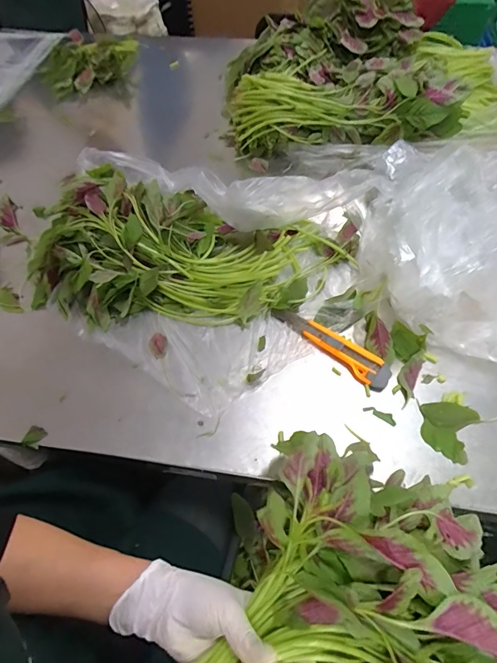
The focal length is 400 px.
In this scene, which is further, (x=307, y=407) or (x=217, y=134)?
(x=217, y=134)

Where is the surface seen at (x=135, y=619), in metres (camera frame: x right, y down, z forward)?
(-0.098, 0.249, 0.344)

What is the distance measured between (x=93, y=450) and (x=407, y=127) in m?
0.822

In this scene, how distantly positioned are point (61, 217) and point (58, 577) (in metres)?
0.531

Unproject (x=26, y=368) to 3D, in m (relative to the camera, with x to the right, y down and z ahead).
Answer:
(-0.320, 0.054, 0.573)

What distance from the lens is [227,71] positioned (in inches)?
40.96

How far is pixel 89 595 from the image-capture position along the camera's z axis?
35.0 centimetres

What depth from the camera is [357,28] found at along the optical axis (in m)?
0.940

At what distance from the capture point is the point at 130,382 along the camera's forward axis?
0.559 metres

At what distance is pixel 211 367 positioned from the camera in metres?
0.565

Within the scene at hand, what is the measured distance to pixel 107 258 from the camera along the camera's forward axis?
627 mm

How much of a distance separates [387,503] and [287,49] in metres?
0.967

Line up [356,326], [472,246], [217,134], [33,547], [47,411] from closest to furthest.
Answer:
1. [33,547]
2. [472,246]
3. [47,411]
4. [356,326]
5. [217,134]

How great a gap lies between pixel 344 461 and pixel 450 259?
27.9 cm

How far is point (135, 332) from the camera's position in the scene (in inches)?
24.19

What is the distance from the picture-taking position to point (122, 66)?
112.4 cm

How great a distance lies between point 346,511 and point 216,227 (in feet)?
1.619

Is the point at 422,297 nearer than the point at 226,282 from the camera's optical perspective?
Yes

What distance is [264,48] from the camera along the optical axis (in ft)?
3.090

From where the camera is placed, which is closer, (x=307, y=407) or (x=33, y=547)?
(x=33, y=547)

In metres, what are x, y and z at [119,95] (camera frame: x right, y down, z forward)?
(-0.368, -0.671, 1.130)

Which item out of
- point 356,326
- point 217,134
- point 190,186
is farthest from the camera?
point 217,134

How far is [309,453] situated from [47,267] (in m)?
0.533
